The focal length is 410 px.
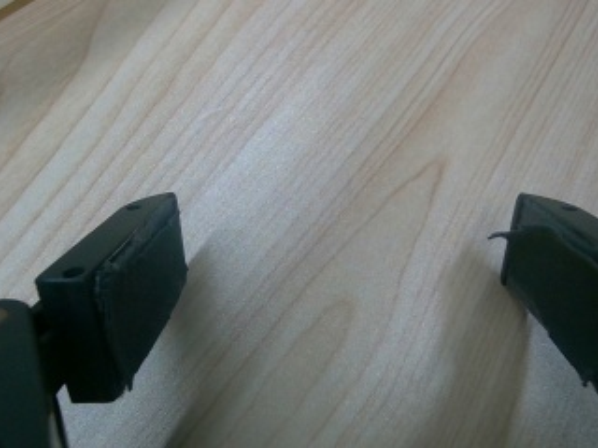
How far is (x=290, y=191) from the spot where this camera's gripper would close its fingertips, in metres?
0.02

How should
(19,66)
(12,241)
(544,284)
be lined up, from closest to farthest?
(544,284)
(12,241)
(19,66)

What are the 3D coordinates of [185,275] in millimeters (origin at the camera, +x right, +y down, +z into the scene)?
(-28, 13, 101)

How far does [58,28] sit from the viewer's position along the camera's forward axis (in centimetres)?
14.0

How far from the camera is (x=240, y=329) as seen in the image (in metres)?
0.10

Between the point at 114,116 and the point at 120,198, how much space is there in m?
0.03

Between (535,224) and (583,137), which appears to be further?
(583,137)

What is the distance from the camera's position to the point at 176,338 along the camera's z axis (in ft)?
0.32

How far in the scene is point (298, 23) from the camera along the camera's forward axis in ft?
0.46

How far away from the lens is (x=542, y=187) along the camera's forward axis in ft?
0.36

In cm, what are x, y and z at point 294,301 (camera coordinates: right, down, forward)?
(-0.1, 1.9, 9.9)

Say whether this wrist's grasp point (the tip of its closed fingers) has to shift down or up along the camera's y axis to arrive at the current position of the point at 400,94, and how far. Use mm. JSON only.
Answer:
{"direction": "up", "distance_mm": 42}

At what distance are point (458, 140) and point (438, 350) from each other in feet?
0.20

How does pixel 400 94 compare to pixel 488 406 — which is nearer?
pixel 488 406

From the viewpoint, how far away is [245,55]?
0.435ft

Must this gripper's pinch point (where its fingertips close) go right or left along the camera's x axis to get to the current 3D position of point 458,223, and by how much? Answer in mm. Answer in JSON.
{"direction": "right", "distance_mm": 28}

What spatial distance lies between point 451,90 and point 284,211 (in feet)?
0.22

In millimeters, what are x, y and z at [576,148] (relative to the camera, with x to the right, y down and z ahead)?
(81, -22, 114)

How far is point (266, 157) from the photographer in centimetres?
11.6

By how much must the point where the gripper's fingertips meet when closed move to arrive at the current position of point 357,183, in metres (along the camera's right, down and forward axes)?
(0.002, -0.013, 0.000)

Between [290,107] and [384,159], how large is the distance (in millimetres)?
33

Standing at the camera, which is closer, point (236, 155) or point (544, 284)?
point (544, 284)

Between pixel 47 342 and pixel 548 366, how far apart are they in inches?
3.94

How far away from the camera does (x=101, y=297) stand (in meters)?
0.06

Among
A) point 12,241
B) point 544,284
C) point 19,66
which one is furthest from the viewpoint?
point 19,66

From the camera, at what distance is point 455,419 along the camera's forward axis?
0.09 m

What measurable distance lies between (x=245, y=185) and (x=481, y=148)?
2.69 inches
